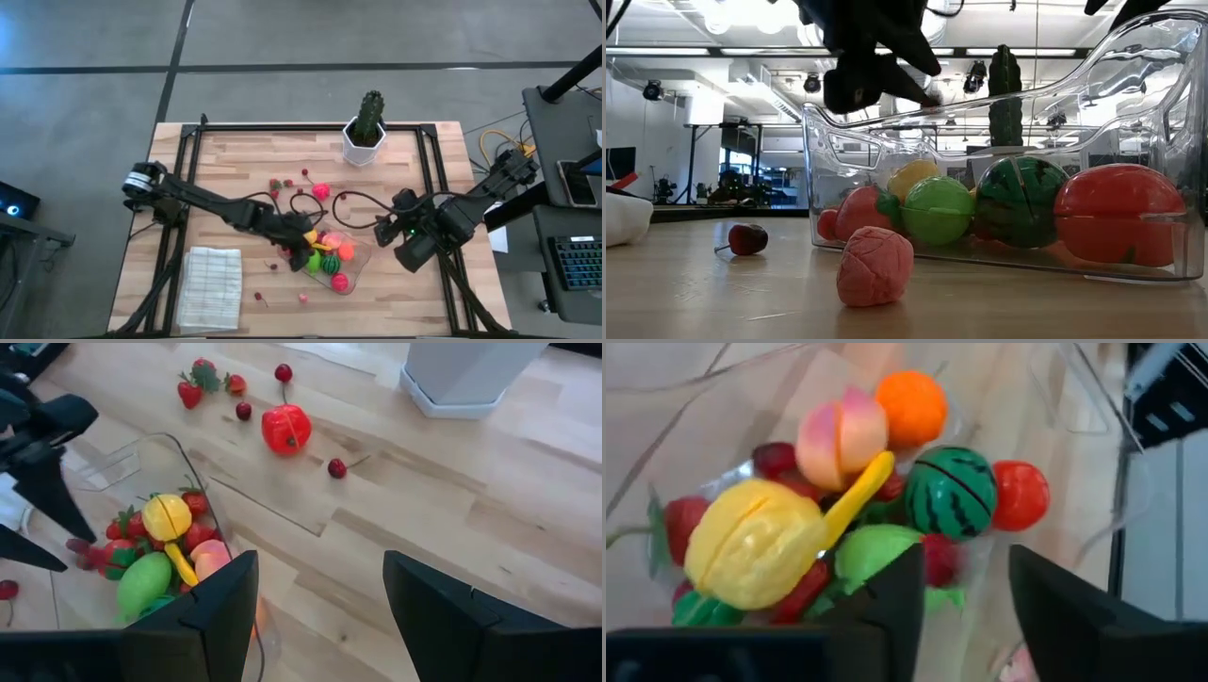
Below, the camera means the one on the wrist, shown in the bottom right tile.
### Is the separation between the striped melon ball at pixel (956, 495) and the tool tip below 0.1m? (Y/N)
Y

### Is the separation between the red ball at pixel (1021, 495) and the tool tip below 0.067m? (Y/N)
N

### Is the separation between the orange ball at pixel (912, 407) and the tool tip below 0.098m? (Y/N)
N

